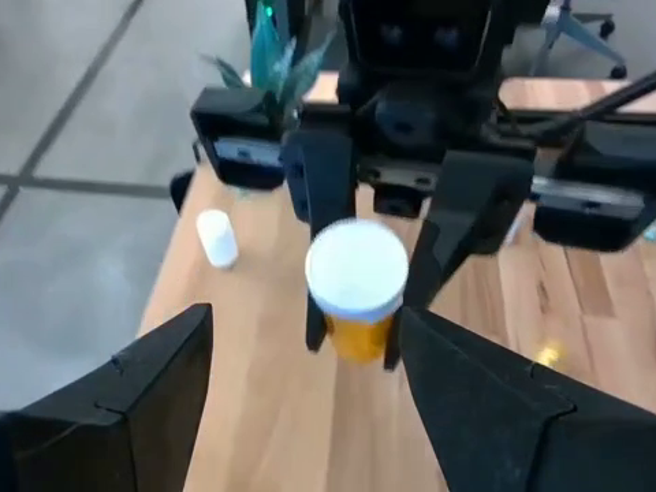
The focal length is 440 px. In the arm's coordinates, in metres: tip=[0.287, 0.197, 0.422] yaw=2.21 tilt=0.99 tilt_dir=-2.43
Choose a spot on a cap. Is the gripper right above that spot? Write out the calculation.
Cap: pixel (356, 267)
Where the gripper would land: below the image
Error right in the image ≈ 0.012 m
Error up in the image ≈ 0.015 m
Image right, in the arm's axes = (cos(yaw), sin(yaw)) = (cos(2.21), sin(2.21)) = (-0.597, 0.803)
Image up, in the arm's axes = (-sin(yaw), cos(yaw)) = (-0.803, -0.597)
Move = error right × image right + error up × image up = 0.012 × (-0.597, 0.803) + 0.015 × (-0.803, -0.597) = (-0.019, 0.001) m
New position = tip + move = (0.287, 0.197) + (-0.019, 0.001) = (0.268, 0.198) m
Distance to move = √((-0.019)² + 0.001²) = 0.019 m
Lined up (within 0.02 m)? 0.019 < 0.02, so yes
